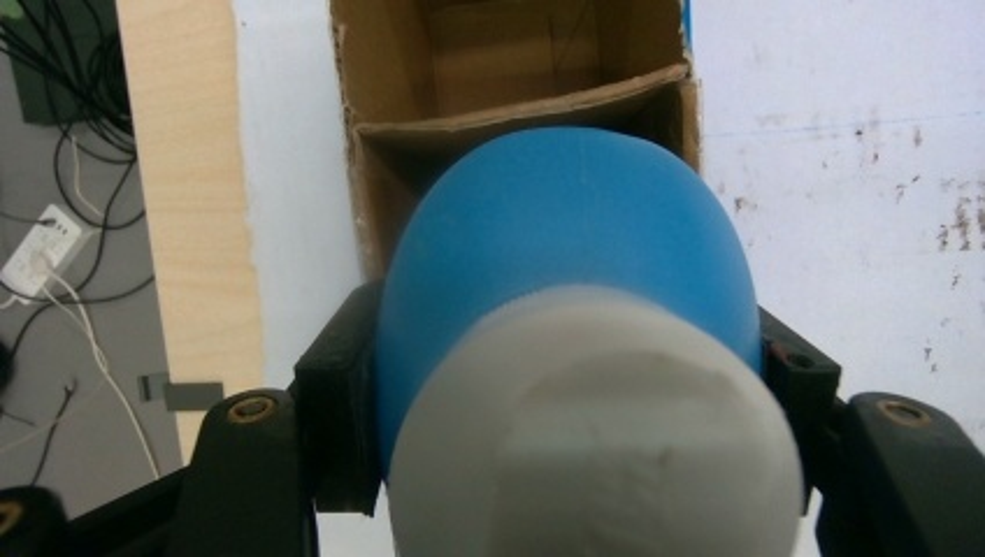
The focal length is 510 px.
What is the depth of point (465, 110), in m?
0.299
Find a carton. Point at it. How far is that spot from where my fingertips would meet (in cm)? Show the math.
Where the fingertips would meet: pixel (536, 312), depth ≈ 11.4 cm
Carton: pixel (465, 70), depth ≈ 29.6 cm
Forward = object depth - fingertip depth = 29.6 - 11.4 = 18.2 cm
Right of the fingertips ≈ -2.6 cm
Down from the fingertips ≈ -13.0 cm
Total distance = √(forward² + right² + down²) = √(18.2² + (-2.6)² + (-13.0)²) = 22.5 cm
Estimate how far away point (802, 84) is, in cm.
28.7
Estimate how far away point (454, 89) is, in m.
0.298
